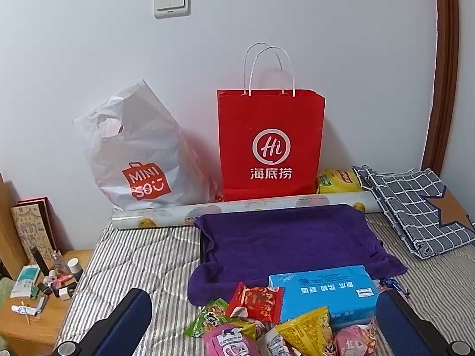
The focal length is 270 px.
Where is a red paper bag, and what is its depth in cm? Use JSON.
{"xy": [271, 142], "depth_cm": 57.7}
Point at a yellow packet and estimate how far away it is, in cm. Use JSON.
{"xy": [337, 182], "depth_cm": 69.3}
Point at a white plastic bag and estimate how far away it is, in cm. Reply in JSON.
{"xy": [138, 155], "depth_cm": 49.0}
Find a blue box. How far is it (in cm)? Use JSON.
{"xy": [321, 293], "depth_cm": 35.5}
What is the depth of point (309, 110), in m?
0.541
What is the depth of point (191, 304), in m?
0.404
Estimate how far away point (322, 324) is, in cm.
30.7
